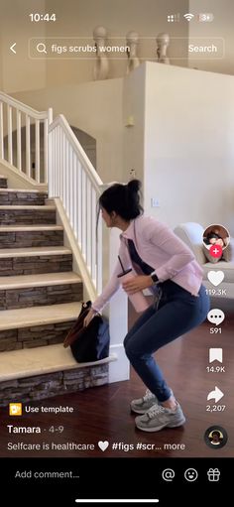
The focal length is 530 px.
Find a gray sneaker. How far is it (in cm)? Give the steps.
Pixel: (160, 419)
Edge pixels: (135, 422), (183, 415)
Size in the image = √((183 − 135)² + (422 − 415)²) = 49 px
Actual size ≈ 25.1 cm
Depth = focal length × actual size / size in the image = 530 × 25.1 / 49 = 271.5 cm
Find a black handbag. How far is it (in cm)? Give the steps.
Pixel: (89, 337)
Edge pixels: (88, 361), (89, 302)
Size in the image = √((89 − 88)² + (361 − 302)²) = 59 px
Actual size ≈ 35.5 cm
Depth = focal length × actual size / size in the image = 530 × 35.5 / 59 = 318.9 cm
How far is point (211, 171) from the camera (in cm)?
271.6
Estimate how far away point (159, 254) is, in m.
2.602
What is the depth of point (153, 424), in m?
2.689
